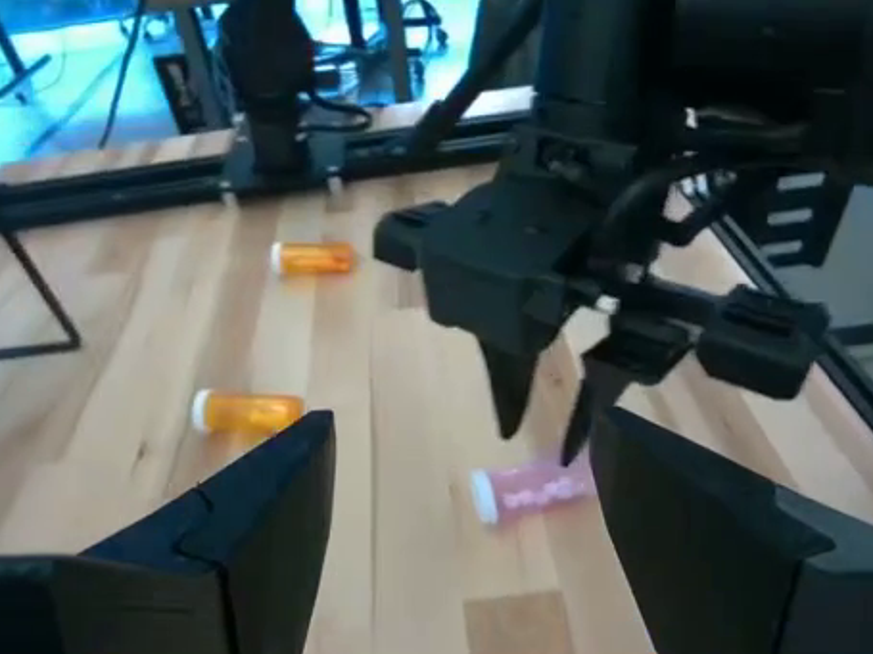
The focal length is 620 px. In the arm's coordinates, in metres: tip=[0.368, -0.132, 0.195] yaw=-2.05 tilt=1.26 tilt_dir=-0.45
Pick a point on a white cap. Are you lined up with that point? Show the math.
White cap: at (482, 486)
Spot straight below the gripper: below the image
Error right in the image ≈ 0.011 m
Error up in the image ≈ 0.141 m
Image right, in the arm's axes = (cos(yaw), sin(yaw)) = (cos(-2.05), sin(-2.05)) = (-0.461, -0.887)
Image up, in the arm's axes = (-sin(yaw), cos(yaw)) = (0.887, -0.461)
Move = error right × image right + error up × image up = 0.011 × (-0.461, -0.887) + 0.141 × (0.887, -0.461) = (0.120, -0.075) m
Goal = tip + move = (0.368, -0.132) + (0.120, -0.075) = (0.488, -0.207) m
Length of the move = √(0.120² + (-0.075)²) = 0.142 m
Lined up (within 0.02 m)? 0.142 ≥ 0.02, so no
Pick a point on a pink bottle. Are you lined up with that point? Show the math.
Pink bottle: at (520, 491)
Spot straight below the gripper: below the image
Error right in the image ≈ 0.031 m
Error up in the image ≈ 0.135 m
Image right, in the arm's axes = (cos(yaw), sin(yaw)) = (cos(-2.05), sin(-2.05)) = (-0.461, -0.887)
Image up, in the arm's axes = (-sin(yaw), cos(yaw)) = (0.887, -0.461)
Move = error right × image right + error up × image up = 0.031 × (-0.461, -0.887) + 0.135 × (0.887, -0.461) = (0.105, -0.090) m
Goal = tip + move = (0.368, -0.132) + (0.105, -0.090) = (0.473, -0.222) m
Length of the move = √(0.105² + (-0.090)²) = 0.138 m
Lined up (within 0.02 m)? 0.138 ≥ 0.02, so no
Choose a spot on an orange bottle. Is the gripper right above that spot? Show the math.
Orange bottle: at (298, 257)
Spot straight below the gripper: below the image
Error right in the image ≈ -0.118 m
Error up in the image ≈ 0.361 m
Image right, in the arm's axes = (cos(yaw), sin(yaw)) = (cos(-2.05), sin(-2.05)) = (-0.461, -0.887)
Image up, in the arm's axes = (-sin(yaw), cos(yaw)) = (0.887, -0.461)
Move = error right × image right + error up × image up = -0.118 × (-0.461, -0.887) + 0.361 × (0.887, -0.461) = (0.375, -0.062) m
Goal = tip + move = (0.368, -0.132) + (0.375, -0.062) = (0.743, -0.194) m
Length of the move = √(0.375² + (-0.062)²) = 0.380 m
Lined up (within 0.02 m)? 0.380 ≥ 0.02, so no
